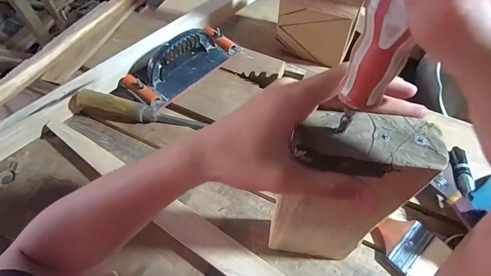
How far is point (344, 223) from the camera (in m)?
0.26
